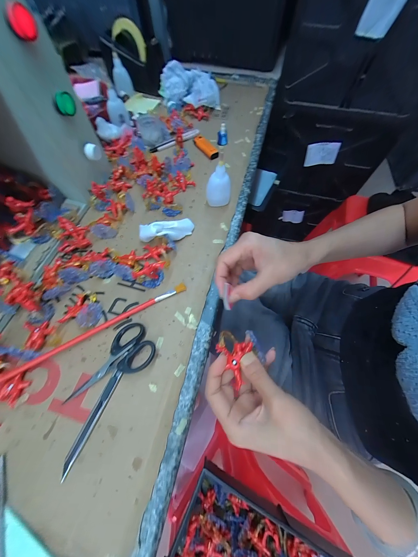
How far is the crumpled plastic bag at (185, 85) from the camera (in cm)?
52.1
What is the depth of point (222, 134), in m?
0.45
